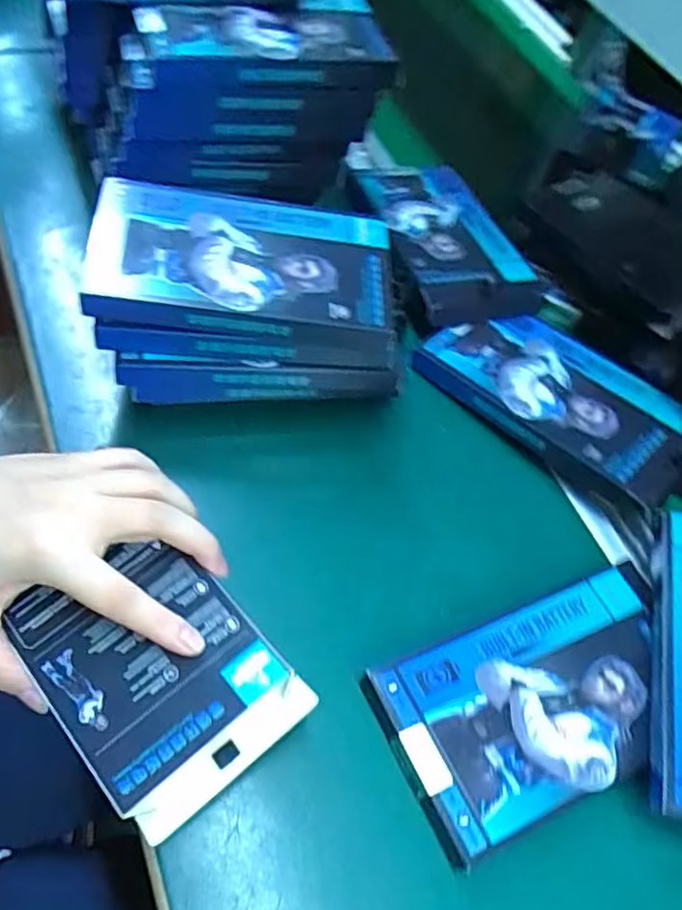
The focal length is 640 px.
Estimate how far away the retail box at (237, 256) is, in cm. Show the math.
Endpoints: (85, 246), (387, 265)
Physical size ~ 17.1 cm
Size in the image = sqrt((387 - 85)**2 + (265 - 246)**2) = 303 px
Depth = focal length * physical size / size in the image = 640 * 17.1 / 303 = 36.1 cm
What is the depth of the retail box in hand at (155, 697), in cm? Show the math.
Endpoints: (30, 589), (214, 799)
Physical size ~ 13.1 cm
Size in the image = sqrt((214 - 30)**2 + (799 - 589)**2) = 279 px
Depth = focal length * physical size / size in the image = 640 * 13.1 / 279 = 30.1 cm
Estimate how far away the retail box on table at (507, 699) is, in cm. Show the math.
Endpoints: (394, 756), (649, 628)
Physical size ~ 14.4 cm
Size in the image = sqrt((649 - 394)**2 + (756 - 628)**2) = 285 px
Depth = focal length * physical size / size in the image = 640 * 14.4 / 285 = 32.3 cm
